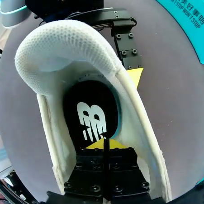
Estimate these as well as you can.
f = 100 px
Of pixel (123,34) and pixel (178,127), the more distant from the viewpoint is pixel (178,127).
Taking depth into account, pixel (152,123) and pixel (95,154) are one hundred two millimetres apart.
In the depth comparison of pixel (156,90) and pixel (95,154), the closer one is pixel (95,154).
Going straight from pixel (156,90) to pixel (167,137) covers eighty-three millimetres.
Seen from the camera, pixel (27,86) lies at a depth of one hundred fifty-seven millimetres.
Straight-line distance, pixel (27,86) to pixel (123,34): two hundred one millimetres.
